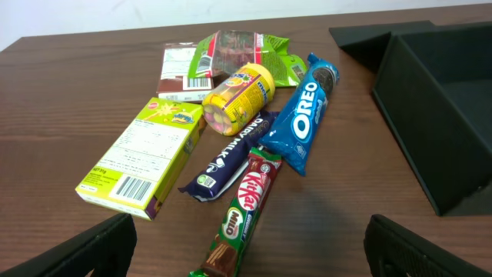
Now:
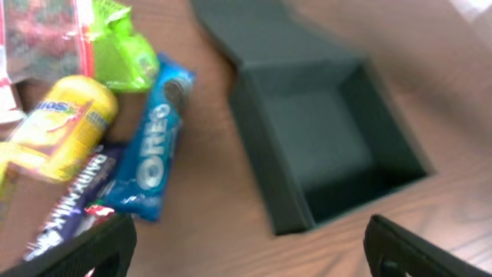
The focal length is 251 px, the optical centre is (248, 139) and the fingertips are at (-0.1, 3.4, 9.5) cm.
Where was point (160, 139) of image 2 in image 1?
[308, 104]
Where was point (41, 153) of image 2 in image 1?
[224, 100]
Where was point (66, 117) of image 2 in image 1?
[242, 81]
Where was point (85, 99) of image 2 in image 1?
[256, 73]
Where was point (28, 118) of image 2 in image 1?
[220, 84]
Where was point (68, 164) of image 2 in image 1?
[238, 111]
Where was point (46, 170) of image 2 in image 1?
[224, 111]
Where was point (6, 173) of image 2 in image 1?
[199, 122]
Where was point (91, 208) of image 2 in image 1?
[250, 154]
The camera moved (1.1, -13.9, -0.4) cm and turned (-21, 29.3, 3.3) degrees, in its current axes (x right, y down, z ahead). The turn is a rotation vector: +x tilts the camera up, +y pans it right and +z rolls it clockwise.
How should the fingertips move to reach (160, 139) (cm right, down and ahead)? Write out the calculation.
Same point in image 1: (308, 104)
Lens distortion: small
Corrected for the turn = (308, 104) rotated by (21, -29.3, -3.3) degrees = (169, -3)
Disparity in y = -3 - 139 = -142 px
Pixels from centre = -3 - 139 = -142 px
Depth = (focal length * move down - pixels from centre * move ahead) / disparity = (251 * (-13.9) - (-142) * (-0.4)) / (-142) = (-3488.9 - 56.8) / (-142) = -3545.7 / (-142) = 25.0 cm
Right of the camera = (x - centre x) * depth / focal length = (160 - 248) * 25.0 / 251 = -8.8 cm
Down from the camera = (y - centre y) * depth / focal length = (139 - 139) * 25.0 / 251 = 0.0 cm
Offset = (right, down, depth) - fingertips = (-8.8, 0.0, 25.0) - (-0.1, 3.4, 9.5) = (-8.7, -3.4, 15.5) cm
Between the fingers? no
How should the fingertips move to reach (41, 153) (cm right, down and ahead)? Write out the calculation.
Same point in image 1: (224, 100)
Lens distortion: small
Corrected for the turn = (224, 100) rotated by (21, -29.3, -3.3) degrees = (47, -24)
Disparity in y = -24 - 153 = -177 px
Pixels from centre = -24 - 139 = -163 px
Depth = (focal length * move down - pixels from centre * move ahead) / disparity = (251 * (-13.9) - (-163) * (-0.4)) / (-177) = (-3488.9 - 65.2) / (-177) = -3554.1 / (-177) = 20.1 cm
Right of the camera: about -16.8 cm
Down from the camera: about 1.2 cm
Offset = (right, down, depth) - fingertips = (-16.8, 1.2, 20.1) - (-0.1, 3.4, 9.5) = (-16.7, -2.2, 10.6) cm
Between the fingers? no
